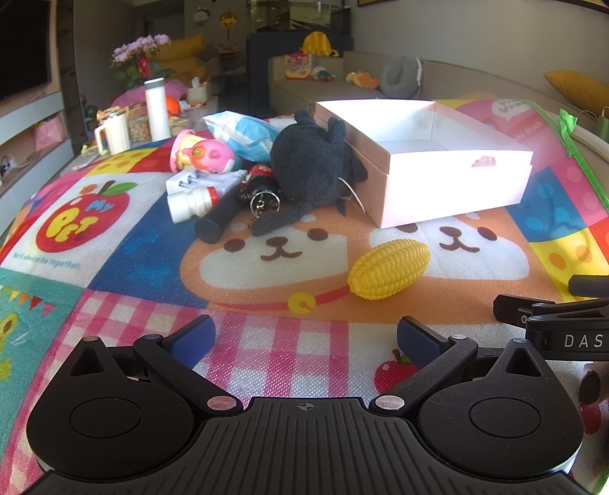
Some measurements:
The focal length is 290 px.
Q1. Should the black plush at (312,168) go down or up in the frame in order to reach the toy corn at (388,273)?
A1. down

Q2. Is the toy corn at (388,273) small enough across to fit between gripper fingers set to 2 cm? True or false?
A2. false

